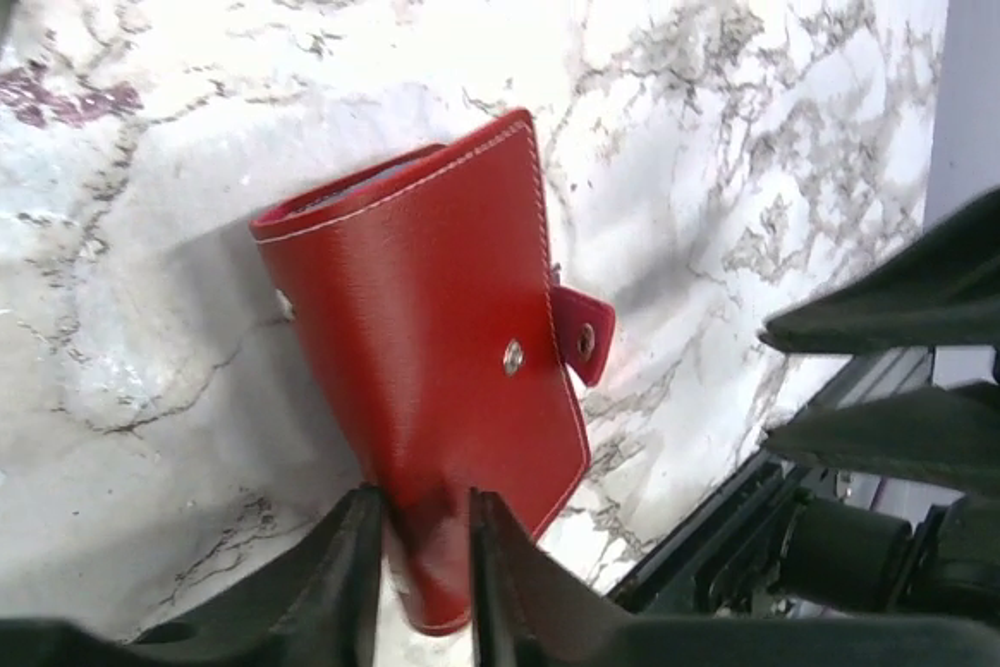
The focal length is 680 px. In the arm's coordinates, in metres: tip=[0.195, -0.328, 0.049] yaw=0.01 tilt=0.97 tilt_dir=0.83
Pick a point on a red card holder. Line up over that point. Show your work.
Red card holder: pixel (440, 334)
Going straight down, the gripper lands at: (424, 505)
Error right in the image ≈ 0.001 m
Error up in the image ≈ 0.038 m
Image right, in the arm's axes = (cos(yaw), sin(yaw)) = (cos(0.01), sin(0.01)) = (1.000, 0.010)
Image up, in the arm's axes = (-sin(yaw), cos(yaw)) = (-0.010, 1.000)
Move = error right × image right + error up × image up = 0.001 × (1.000, 0.010) + 0.038 × (-0.010, 1.000) = (0.001, 0.038) m
New position = tip + move = (0.195, -0.328) + (0.001, 0.038) = (0.196, -0.290) m
Length of the move = √(0.001² + 0.038²) = 0.038 m
Already lined up (within 0.02 m)? 0.038 ≥ 0.02, so no
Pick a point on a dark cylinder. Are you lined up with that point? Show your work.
Dark cylinder: pixel (841, 550)
Going straight down, the gripper lands at: (424, 505)
Error right in the image ≈ 0.298 m
Error up in the image ≈ -0.102 m
Image right, in the arm's axes = (cos(yaw), sin(yaw)) = (cos(0.01), sin(0.01)) = (1.000, 0.010)
Image up, in the arm's axes = (-sin(yaw), cos(yaw)) = (-0.010, 1.000)
Move = error right × image right + error up × image up = 0.298 × (1.000, 0.010) + (-0.102) × (-0.010, 1.000) = (0.299, -0.099) m
New position = tip + move = (0.195, -0.328) + (0.299, -0.099) = (0.494, -0.427) m
Length of the move = √(0.299² + (-0.099)²) = 0.315 m
Lined up (within 0.02 m)? 0.315 ≥ 0.02, so no
